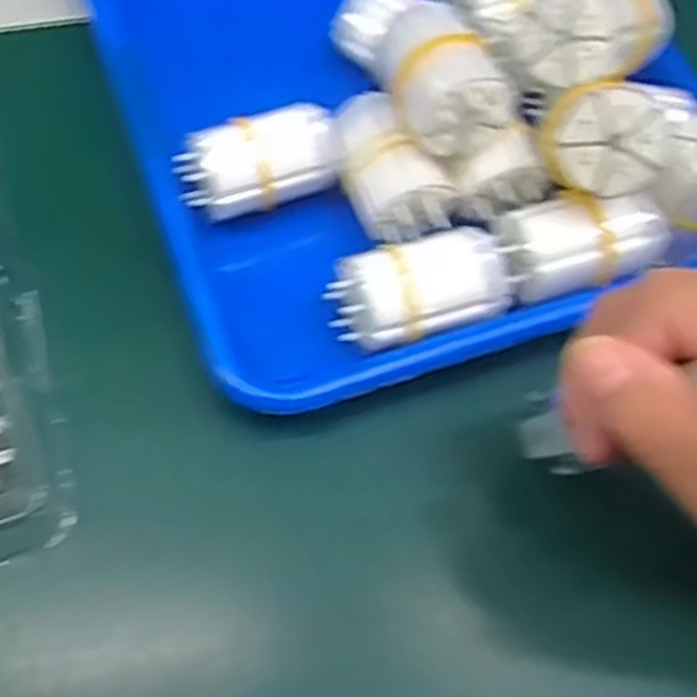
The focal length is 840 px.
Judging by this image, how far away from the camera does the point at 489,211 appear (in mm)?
361

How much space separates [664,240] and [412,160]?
0.102 m

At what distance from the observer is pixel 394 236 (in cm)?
35.8

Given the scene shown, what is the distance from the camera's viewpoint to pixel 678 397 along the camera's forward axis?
0.233 metres

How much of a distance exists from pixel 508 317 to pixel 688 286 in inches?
4.10

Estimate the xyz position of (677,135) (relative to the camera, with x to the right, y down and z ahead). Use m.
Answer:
(0.123, -0.083, 0.348)

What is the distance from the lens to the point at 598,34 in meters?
0.334

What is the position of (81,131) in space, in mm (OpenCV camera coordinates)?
(-151, -123, 449)

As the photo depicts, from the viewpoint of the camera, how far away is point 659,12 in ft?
1.172

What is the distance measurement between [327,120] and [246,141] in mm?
36

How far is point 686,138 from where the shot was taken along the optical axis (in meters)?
0.347

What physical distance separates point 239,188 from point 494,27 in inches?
5.61

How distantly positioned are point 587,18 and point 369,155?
9.5cm

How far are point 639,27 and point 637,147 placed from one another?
6.1 centimetres

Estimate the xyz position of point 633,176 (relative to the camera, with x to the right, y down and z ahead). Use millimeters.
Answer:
(100, -63, 324)

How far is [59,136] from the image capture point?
447 mm

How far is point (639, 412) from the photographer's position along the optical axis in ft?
0.770

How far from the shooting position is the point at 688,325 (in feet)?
0.783
